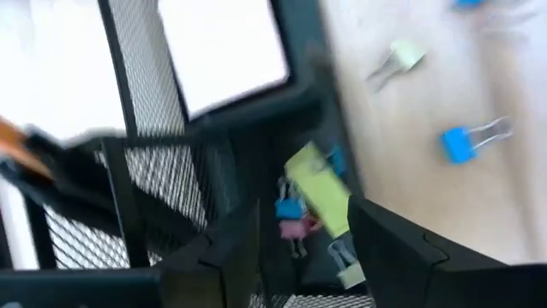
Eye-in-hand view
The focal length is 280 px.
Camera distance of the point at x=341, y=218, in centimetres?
approx. 14.4 centimetres
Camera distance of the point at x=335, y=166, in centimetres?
approx. 14.9 centimetres
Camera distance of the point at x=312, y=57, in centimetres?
approx. 15.4 centimetres
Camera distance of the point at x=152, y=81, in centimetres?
approx. 21.1 centimetres
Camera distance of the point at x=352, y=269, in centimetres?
approx. 15.2 centimetres
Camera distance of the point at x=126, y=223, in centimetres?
approx. 10.2 centimetres
